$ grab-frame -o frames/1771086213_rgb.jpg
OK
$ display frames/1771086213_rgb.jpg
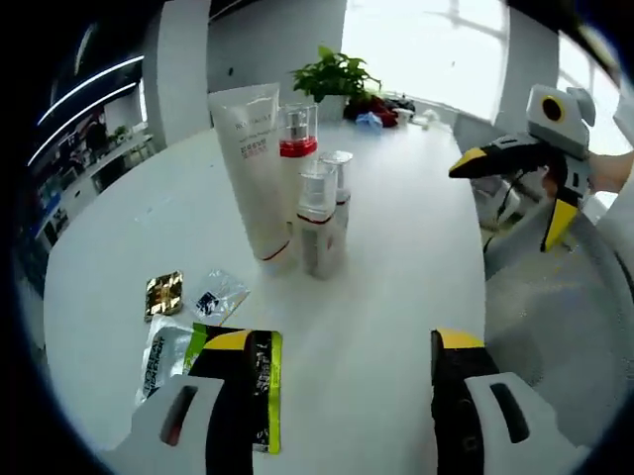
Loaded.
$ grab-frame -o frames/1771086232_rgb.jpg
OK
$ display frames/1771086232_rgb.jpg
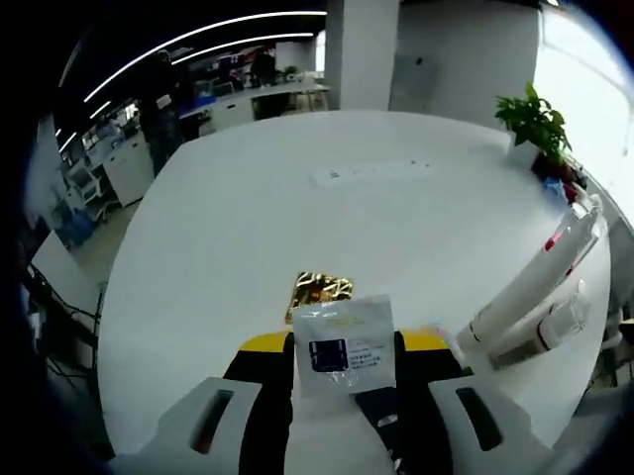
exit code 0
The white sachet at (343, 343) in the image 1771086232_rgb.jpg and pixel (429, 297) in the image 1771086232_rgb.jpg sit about 15.0 cm from each other.
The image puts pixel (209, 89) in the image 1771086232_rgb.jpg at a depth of 227.8 cm.
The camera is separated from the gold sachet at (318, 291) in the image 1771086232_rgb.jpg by 22.2 cm.
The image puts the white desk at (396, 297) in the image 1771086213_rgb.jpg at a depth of 21.4 cm.
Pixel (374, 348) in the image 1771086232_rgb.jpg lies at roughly 10.7 cm from the camera.
